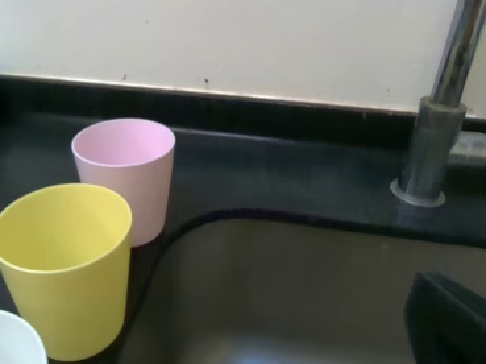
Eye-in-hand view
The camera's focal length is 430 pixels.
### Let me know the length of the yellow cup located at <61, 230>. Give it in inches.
4.0 inches.

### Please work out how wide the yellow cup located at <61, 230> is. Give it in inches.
2.7 inches.

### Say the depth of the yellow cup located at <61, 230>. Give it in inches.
11.0 inches.

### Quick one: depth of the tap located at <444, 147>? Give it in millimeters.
381 millimeters.

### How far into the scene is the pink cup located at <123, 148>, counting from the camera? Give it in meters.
0.363 meters.

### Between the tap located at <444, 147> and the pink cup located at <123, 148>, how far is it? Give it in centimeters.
28.2 centimeters.

